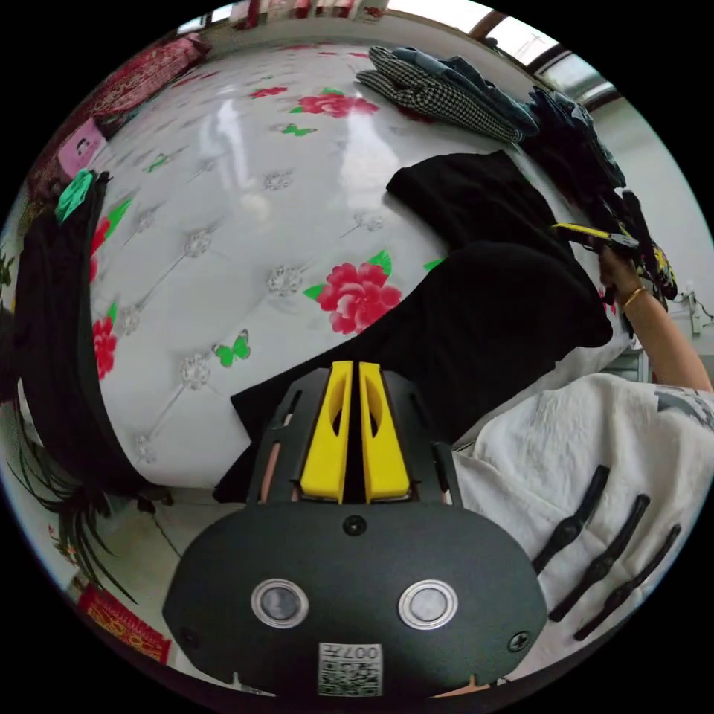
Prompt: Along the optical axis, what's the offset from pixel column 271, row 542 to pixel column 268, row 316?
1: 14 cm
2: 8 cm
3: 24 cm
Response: 1

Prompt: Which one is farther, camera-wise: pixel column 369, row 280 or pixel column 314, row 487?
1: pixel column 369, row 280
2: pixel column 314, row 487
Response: 1

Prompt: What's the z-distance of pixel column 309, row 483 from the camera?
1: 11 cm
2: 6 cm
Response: 2

